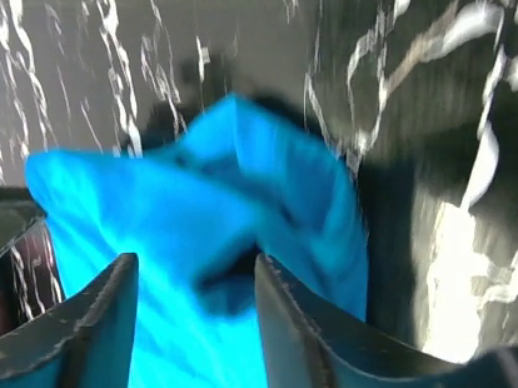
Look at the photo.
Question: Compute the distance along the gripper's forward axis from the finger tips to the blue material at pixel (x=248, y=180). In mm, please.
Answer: ~55 mm

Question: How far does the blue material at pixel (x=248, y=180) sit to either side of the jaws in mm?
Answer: 21 mm to the right

